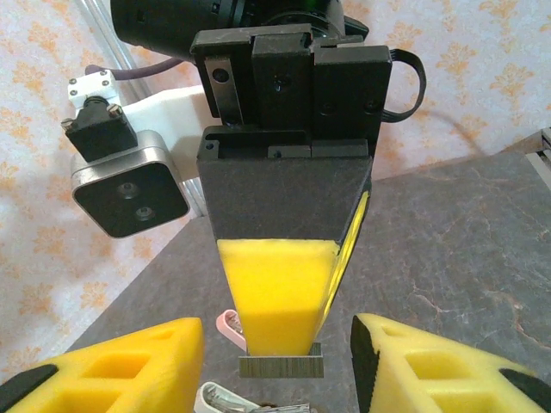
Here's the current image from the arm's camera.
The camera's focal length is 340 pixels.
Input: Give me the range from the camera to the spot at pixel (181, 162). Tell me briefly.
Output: 16.0 centimetres from the camera.
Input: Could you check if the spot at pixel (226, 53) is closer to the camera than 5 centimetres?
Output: No.
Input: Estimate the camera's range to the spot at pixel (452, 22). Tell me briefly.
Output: Around 52.5 centimetres.
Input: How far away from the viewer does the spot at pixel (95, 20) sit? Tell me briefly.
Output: Its depth is about 67.3 centimetres.
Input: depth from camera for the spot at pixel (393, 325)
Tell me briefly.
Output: 8.1 centimetres or so.
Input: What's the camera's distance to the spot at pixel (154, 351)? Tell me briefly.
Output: The spot at pixel (154, 351) sits about 7.1 centimetres away.
